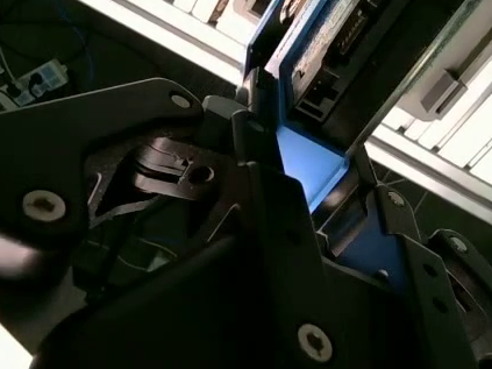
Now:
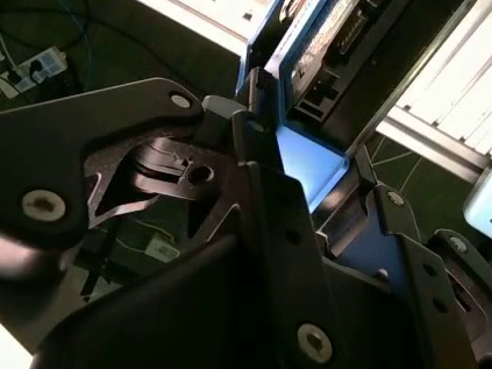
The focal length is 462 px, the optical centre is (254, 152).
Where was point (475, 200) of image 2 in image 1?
out of view
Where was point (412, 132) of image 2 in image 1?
[440, 175]
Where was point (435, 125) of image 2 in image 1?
[467, 168]
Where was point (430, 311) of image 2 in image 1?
on the gripper
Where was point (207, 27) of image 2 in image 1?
[207, 57]
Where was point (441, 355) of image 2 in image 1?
on the gripper
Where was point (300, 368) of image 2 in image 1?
on the gripper
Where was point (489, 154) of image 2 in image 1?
out of view
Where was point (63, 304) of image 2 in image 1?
on the gripper
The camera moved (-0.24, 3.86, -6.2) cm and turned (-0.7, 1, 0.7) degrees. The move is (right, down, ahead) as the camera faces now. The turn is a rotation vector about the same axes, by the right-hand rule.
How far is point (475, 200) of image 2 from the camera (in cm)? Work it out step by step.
In image 1: out of view, so can't triangulate
Estimated depth ≈ 52.4 cm
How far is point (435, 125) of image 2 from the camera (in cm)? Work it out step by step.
In image 1: (467, 168)
Lens distortion: small
Corrected for the turn = (467, 168) rotated by (0.7, -1, -0.7) degrees = (457, 160)
Disparity in y = 160 - 125 = 35 px
Pixels from centre = 160 - 152 = 8 px
Depth = (focal length * move down - pixels from centre * move ahead) / disparity = (462 * 3.86 - 8 * (-6.2)) / 35 = (1783.32 - (-49.6)) / 35 = 1832.92 / 35 = 52.4 cm
